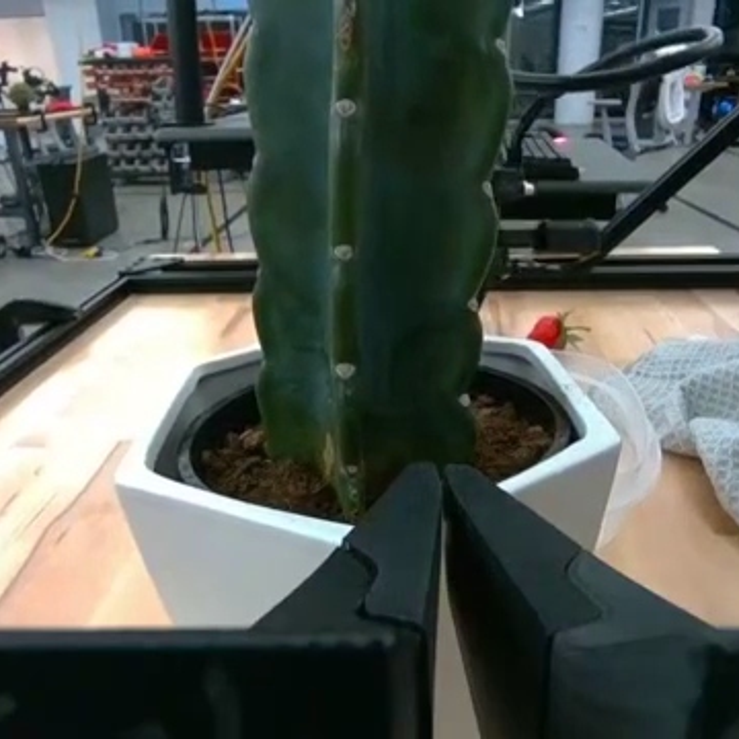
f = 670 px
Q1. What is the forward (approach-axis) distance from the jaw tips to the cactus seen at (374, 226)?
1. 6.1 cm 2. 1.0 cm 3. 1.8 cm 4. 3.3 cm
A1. 1

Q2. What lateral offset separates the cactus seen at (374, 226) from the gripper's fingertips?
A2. Left: 1.1 cm

